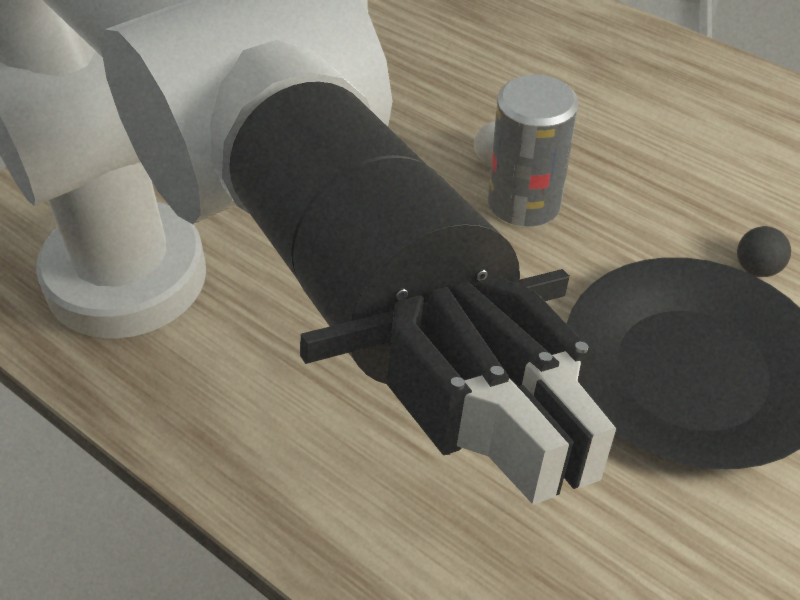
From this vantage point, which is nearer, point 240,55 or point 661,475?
point 240,55

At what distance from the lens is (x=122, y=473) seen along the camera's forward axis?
73.7cm

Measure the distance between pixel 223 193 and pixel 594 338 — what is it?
399 mm

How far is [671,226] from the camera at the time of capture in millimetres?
891

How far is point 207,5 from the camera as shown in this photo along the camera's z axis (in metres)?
0.475

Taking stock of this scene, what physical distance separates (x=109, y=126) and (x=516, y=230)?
0.370 m

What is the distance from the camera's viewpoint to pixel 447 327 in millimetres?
349

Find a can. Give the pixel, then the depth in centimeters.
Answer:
(531, 149), 81.7 centimeters

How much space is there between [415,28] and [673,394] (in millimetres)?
527

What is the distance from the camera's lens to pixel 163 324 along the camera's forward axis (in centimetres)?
80.7

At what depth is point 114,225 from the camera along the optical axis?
0.749 meters

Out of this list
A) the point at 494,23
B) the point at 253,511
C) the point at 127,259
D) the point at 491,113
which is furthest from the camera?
the point at 494,23

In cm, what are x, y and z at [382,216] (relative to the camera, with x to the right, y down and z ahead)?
(-0.6, -3.0, 36.3)

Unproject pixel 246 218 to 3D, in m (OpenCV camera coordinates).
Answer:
(-0.137, -0.073, 0.896)

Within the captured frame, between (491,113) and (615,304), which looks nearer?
(615,304)

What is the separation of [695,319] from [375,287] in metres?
0.524

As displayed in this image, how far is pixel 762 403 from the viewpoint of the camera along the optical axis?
76.0 cm

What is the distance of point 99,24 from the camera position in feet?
1.699
